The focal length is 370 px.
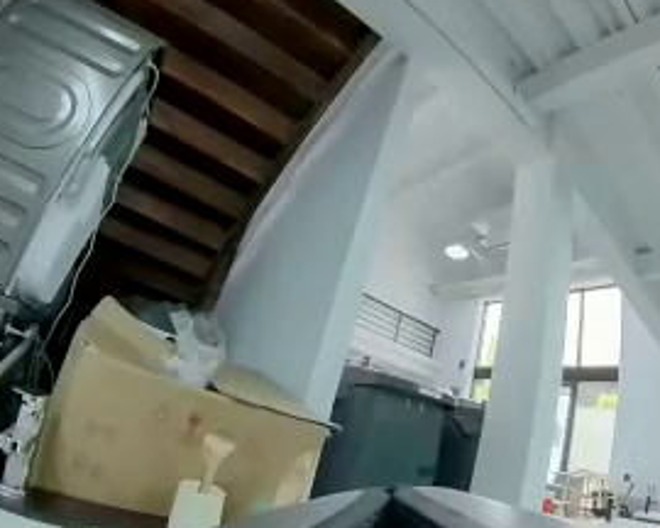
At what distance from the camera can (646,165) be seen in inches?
72.09

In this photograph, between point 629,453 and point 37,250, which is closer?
point 37,250

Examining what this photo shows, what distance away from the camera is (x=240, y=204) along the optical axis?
7.304 ft

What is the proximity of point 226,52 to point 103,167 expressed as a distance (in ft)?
3.193

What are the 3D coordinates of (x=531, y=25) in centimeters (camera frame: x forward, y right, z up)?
(146.8, 90.6, 116.1)

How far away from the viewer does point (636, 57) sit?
1.183 metres

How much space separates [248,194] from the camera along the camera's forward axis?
2202 millimetres

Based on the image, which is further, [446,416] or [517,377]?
[446,416]

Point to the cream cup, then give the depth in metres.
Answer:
[199,504], 0.532 metres

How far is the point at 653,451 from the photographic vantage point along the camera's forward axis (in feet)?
12.452

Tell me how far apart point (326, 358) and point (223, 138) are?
145.5 cm

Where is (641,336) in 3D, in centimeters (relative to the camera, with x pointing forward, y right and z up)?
(405.7, 436.1, -90.8)

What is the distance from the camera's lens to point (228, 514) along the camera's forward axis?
639 mm

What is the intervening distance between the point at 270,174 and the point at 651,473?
20.740 feet

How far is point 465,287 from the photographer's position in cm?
423.0

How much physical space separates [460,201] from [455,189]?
0.653ft

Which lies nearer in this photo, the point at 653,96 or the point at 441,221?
the point at 653,96

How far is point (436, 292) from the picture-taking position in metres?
4.611
